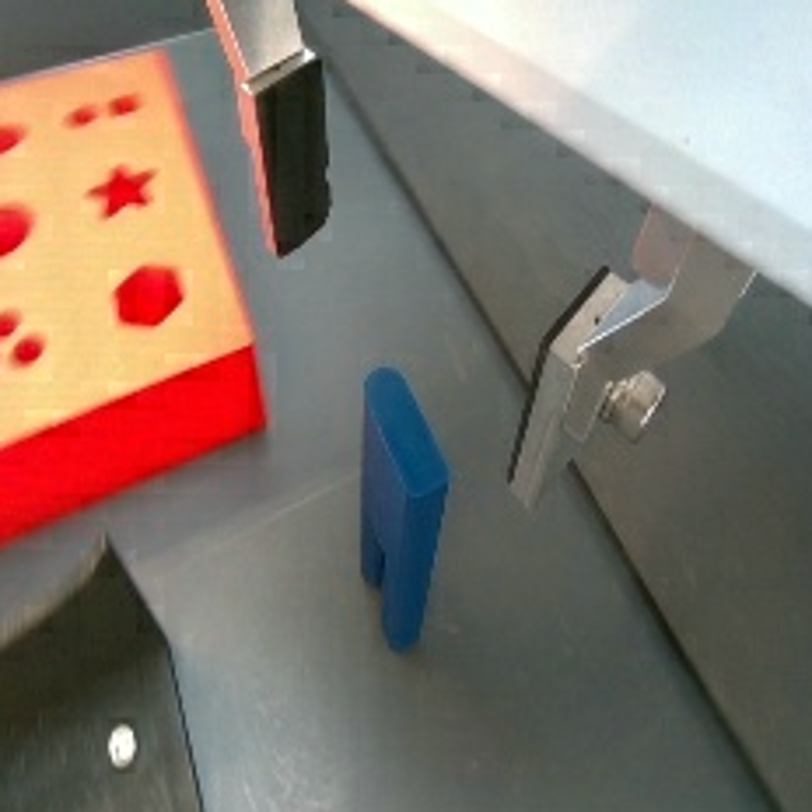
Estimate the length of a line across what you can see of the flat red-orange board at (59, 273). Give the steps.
True size: about 23.1 cm
Edges: (19, 83), (107, 493)
Size in the image = sqrt((107 - 19)^2 + (493 - 83)^2) = 419 px
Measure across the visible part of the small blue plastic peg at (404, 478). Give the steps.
True size: about 10.0 cm
Edges: (404, 379), (404, 649)
Size in the image = 649 - 379 = 270 px
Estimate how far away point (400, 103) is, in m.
0.399
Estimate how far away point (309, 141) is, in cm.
14.2
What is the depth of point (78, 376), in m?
0.246
